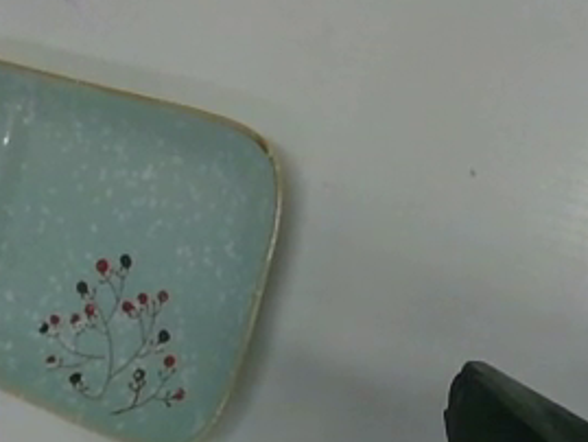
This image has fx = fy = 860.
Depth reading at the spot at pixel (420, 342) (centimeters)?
It's about 31.0 centimeters away.
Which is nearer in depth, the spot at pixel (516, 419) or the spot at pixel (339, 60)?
The spot at pixel (516, 419) is closer to the camera.
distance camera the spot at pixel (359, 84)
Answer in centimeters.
It's roughly 32.6 centimeters from the lens.
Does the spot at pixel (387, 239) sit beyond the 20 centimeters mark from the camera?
yes
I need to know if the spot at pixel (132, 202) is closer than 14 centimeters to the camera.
no
